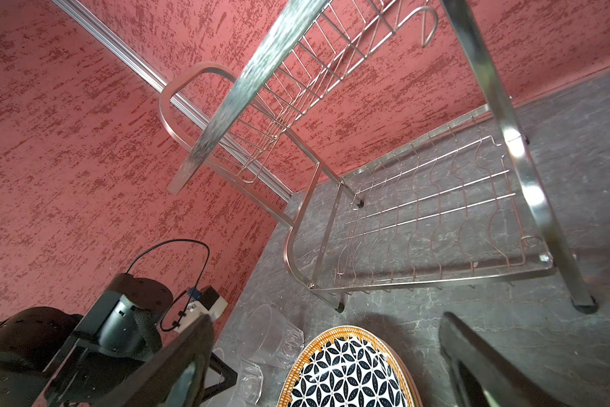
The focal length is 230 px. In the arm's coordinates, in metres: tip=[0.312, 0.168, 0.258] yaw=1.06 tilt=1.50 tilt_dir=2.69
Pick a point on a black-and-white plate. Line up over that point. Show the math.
Black-and-white plate: pixel (346, 373)
Where the gripper would land: below the picture
Gap right in the picture: about -0.156 m
Gap up in the picture: about 0.094 m
Picture right, in the arm's axes = (cos(yaw), sin(yaw)) = (cos(1.06), sin(1.06)) = (0.489, 0.872)
Picture up, in the arm's axes = (-sin(yaw), cos(yaw)) = (-0.872, 0.489)
Move = gap right * picture right + gap up * picture up = -0.156 * (0.489, 0.872) + 0.094 * (-0.872, 0.489) = (-0.158, -0.090) m
Target = tip + move = (0.312, 0.168) + (-0.158, -0.090) = (0.154, 0.078) m
Length of the move = sqrt((-0.158)^2 + (-0.090)^2) = 0.182 m
Lined up before the move (within 0.02 m)? 0.182 >= 0.02, so no
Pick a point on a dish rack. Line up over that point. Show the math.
Dish rack: pixel (423, 216)
Where the gripper would land: below the picture
Gap right in the picture: about 0.033 m
Gap up in the picture: about 0.273 m
Picture right, in the arm's axes = (cos(yaw), sin(yaw)) = (cos(1.06), sin(1.06)) = (0.489, 0.872)
Picture up, in the arm's axes = (-sin(yaw), cos(yaw)) = (-0.872, 0.489)
Move = gap right * picture right + gap up * picture up = 0.033 * (0.489, 0.872) + 0.273 * (-0.872, 0.489) = (-0.222, 0.162) m
Target = tip + move = (0.312, 0.168) + (-0.222, 0.162) = (0.090, 0.330) m
Length of the move = sqrt((-0.222)^2 + 0.162^2) = 0.275 m
Lined up before the move (within 0.02 m)? 0.275 >= 0.02, so no
